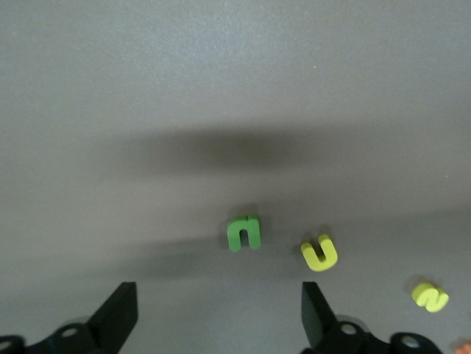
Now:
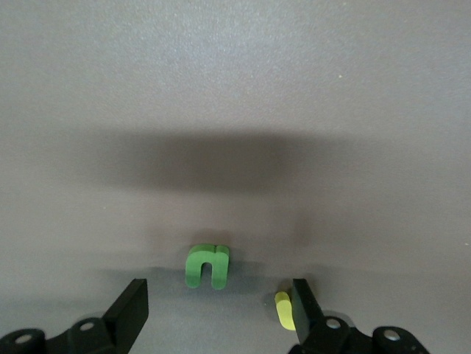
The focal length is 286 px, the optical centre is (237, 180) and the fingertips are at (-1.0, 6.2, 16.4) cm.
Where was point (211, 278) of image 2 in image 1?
[248, 241]
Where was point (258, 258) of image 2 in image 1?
[283, 220]
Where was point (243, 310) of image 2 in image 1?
[278, 262]
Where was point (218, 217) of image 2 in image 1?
[245, 193]
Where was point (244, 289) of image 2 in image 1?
[276, 245]
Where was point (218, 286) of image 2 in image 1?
[255, 246]
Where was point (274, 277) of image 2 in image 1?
[298, 232]
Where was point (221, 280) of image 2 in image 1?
[257, 241]
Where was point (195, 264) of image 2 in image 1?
[234, 232]
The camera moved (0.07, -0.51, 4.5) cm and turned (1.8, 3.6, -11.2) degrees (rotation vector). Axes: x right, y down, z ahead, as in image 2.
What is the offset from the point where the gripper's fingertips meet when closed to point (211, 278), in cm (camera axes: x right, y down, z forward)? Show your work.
In image 1: (248, 241)
Lens distortion: small
With the camera's turn undone = (248, 241) rotated by (-1.8, -3.6, 11.2) degrees = (217, 250)
Shift in y = 250 - 278 = -28 px
Pixels from centre = 250 - 180 = 70 px
Depth = (focal length × move down - pixels from centre × move ahead) / shift = (286 × (-0.51) - 70 × 4.5) / (-28) = (-145.86 - 315) / (-28) = -460.86 / (-28) = 16.5 cm
Right of the camera = (x - centre x) × depth / focal length = (211 - 237) × 16.5 / 286 = -1.5 cm
Down from the camera = (y - centre y) × depth / focal length = (278 - 180) × 16.5 / 286 = 5.7 cm
From the fingertips = (right, down, depth) - fingertips = (-1.5, 5.7, 16.5) - (-1.0, 6.2, 16.4) = (-0.5, -0.5, 0.1) cm
Would the fingertips close on that exact spot? yes
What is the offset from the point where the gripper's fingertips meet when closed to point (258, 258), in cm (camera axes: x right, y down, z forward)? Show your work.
In image 1: (283, 220)
Lens distortion: small
With the camera's turn undone = (283, 220) rotated by (-1.8, -3.6, 11.2) degrees = (256, 235)
Shift in y = 235 - 258 = -23 px
Pixels from centre = 235 - 180 = 55 px
Depth = (focal length × move down - pixels from centre × move ahead) / shift = (286 × (-0.51) - 55 × 4.5) / (-23) = (-145.86 - 247.5) / (-23) = -393.36 / (-23) = 17.1 cm
Right of the camera = (x - centre x) × depth / focal length = (258 - 237) × 17.1 / 286 = 1.3 cm
Down from the camera = (y - centre y) × depth / focal length = (258 - 180) × 17.1 / 286 = 4.7 cm
From the fingertips = (right, down, depth) - fingertips = (1.3, 4.7, 17.1) - (-1.0, 6.2, 16.4) = (2.3, -1.5, 0.7) cm
Would the fingertips close on that exact spot? maybe
